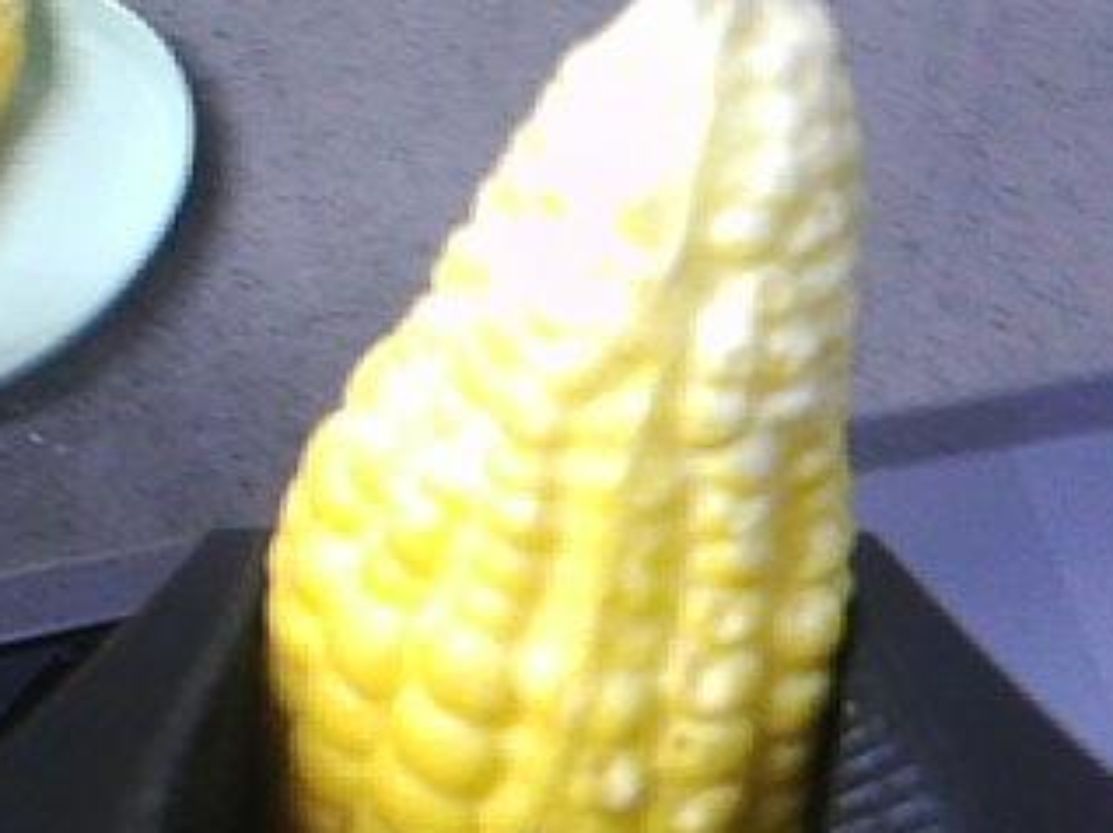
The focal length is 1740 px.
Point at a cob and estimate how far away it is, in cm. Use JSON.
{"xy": [558, 561], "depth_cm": 9.5}
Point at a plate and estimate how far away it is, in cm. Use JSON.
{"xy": [68, 208], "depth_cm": 61.7}
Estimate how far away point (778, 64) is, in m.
0.104
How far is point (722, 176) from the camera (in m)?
0.097
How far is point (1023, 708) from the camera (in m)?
0.094
